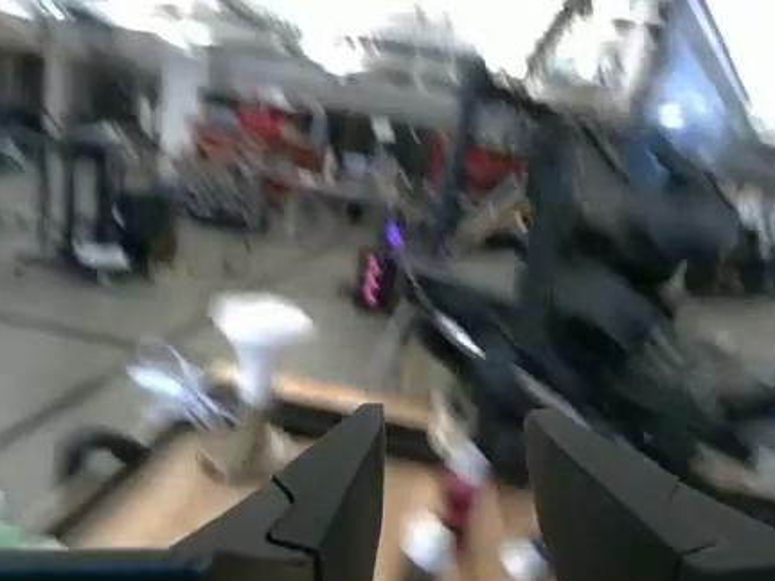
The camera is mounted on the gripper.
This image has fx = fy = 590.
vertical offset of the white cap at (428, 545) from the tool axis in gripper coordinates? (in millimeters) 218 down
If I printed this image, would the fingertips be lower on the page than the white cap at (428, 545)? no
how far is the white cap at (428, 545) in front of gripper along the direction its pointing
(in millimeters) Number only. 225
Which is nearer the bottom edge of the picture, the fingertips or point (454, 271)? the fingertips
